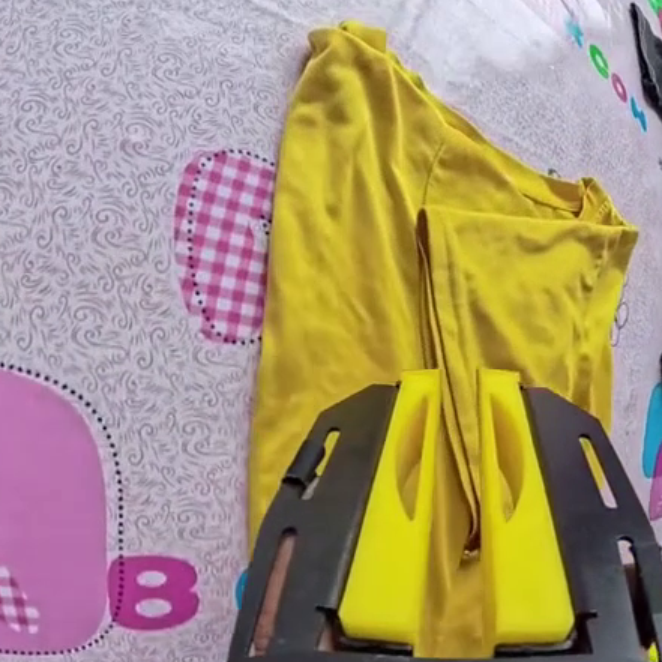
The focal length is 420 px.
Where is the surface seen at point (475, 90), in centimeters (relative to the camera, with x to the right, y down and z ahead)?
(8.3, -15.6, 23.7)

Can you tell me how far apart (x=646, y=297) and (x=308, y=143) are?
0.378m

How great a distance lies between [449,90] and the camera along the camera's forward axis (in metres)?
0.227

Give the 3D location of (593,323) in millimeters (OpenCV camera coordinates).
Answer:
(184, -9, 261)

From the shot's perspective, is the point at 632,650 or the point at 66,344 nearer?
the point at 632,650

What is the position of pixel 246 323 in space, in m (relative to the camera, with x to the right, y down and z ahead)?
(-0.035, -0.003, 0.175)

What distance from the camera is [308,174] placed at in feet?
0.584

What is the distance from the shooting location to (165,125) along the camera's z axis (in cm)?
15.9

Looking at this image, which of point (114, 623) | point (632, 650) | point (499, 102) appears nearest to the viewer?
point (632, 650)

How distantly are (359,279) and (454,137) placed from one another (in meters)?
0.095

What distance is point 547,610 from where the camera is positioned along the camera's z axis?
0.052 meters

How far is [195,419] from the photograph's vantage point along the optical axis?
16.4cm

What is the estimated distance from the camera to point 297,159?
0.177 metres

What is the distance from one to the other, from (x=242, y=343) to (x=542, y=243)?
7.28 inches

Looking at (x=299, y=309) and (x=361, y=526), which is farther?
(x=299, y=309)

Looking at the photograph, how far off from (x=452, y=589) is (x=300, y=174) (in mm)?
238

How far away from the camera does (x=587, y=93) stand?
0.307 metres

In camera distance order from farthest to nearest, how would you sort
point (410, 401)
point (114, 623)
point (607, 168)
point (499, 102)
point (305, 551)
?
point (607, 168), point (499, 102), point (114, 623), point (410, 401), point (305, 551)

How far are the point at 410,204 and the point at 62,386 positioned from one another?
0.168m

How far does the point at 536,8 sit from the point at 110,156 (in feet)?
1.139

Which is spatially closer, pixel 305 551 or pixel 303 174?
pixel 305 551

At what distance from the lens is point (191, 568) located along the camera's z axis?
0.159 metres

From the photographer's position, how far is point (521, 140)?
257mm
